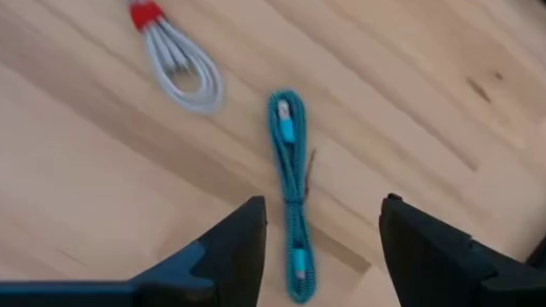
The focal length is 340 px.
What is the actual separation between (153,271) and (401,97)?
0.250 metres

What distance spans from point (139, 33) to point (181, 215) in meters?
0.139

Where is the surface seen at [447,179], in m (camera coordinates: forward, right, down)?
(0.281, 0.149, 0.022)

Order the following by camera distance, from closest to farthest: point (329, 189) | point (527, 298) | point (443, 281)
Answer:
point (527, 298), point (443, 281), point (329, 189)

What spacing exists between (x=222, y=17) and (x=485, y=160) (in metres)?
0.246

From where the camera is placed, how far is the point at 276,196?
275mm

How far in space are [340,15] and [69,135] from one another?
22.1 centimetres

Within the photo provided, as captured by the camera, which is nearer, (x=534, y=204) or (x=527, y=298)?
(x=527, y=298)

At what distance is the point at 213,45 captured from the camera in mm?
254

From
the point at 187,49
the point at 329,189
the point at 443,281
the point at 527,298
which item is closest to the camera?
the point at 527,298

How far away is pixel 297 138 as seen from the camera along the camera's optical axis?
257 millimetres

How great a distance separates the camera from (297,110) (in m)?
0.256

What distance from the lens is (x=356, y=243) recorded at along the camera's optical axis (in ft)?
0.935

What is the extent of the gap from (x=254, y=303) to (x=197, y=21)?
0.217m

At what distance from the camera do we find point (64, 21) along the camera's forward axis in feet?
0.808

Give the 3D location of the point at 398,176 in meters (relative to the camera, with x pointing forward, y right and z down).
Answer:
(0.278, 0.105, 0.019)

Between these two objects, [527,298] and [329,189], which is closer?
[527,298]

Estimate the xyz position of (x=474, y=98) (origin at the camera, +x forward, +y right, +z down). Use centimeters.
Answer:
(27.2, 16.8, -4.6)

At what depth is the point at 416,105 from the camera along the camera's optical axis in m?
0.270

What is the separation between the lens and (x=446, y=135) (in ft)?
0.903

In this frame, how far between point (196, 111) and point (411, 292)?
0.211 meters

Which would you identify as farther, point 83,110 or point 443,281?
point 83,110

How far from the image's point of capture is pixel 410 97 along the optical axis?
10.57 inches
